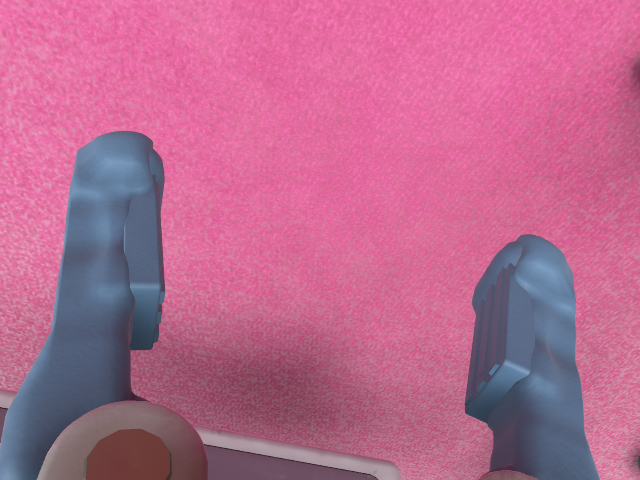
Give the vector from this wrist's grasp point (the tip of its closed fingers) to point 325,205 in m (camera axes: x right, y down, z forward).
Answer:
(0.002, -0.023, 0.309)

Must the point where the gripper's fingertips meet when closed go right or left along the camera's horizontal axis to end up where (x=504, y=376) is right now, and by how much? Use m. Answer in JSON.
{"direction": "right", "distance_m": 0.029}

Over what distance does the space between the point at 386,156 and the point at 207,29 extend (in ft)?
0.49

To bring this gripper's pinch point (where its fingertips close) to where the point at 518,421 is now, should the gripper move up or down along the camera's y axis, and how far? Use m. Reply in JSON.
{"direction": "down", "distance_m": 0.033}

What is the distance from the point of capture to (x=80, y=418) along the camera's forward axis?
64mm

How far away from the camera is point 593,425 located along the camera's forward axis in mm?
601

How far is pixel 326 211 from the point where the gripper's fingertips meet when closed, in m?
0.31

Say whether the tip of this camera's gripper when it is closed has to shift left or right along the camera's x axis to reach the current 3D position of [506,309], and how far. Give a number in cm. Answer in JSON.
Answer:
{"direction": "right", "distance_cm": 3.3}

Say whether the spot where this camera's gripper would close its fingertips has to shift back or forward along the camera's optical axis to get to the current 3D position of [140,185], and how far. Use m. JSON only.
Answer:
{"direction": "back", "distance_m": 0.024}

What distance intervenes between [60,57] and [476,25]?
0.27 metres

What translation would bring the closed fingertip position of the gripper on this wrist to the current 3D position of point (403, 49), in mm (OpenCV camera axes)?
(51, -119, 231)

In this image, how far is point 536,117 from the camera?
38.0 centimetres

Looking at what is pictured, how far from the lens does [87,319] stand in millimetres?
77

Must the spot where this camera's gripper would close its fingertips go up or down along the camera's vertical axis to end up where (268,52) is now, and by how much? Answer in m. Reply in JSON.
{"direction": "up", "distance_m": 0.118}

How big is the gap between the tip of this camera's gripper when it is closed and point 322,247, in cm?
33.5

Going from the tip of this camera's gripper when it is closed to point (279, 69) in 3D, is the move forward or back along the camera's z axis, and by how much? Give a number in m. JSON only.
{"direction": "forward", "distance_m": 0.242}

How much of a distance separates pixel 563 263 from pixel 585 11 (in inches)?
11.29

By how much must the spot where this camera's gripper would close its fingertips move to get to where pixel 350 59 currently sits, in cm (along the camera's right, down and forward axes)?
(1.7, -11.4, 23.6)

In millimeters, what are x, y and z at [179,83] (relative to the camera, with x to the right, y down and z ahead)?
(-95, -106, 373)

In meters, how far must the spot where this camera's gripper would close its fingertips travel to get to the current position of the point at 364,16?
0.26
